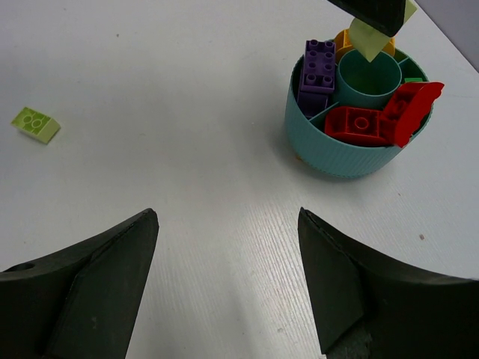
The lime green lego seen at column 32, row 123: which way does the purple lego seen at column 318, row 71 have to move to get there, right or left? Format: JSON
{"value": "left"}
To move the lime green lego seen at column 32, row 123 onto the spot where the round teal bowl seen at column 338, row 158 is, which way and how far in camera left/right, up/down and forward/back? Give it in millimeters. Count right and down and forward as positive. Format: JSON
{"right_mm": 381, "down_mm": 55, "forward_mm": -80}
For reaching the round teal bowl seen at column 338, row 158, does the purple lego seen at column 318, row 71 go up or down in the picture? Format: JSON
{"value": "down"}
